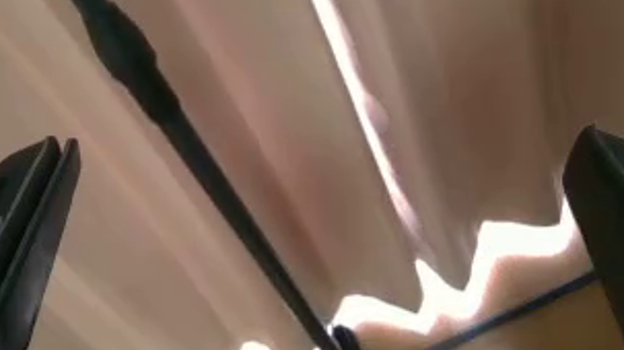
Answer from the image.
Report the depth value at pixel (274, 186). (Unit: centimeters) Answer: 89.4 cm
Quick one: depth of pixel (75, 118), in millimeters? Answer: 700 mm
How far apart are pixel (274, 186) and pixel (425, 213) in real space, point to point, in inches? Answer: 9.6 in
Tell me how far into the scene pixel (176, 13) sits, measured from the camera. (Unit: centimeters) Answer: 67.6 cm
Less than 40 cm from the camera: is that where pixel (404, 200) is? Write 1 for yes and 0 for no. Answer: 0
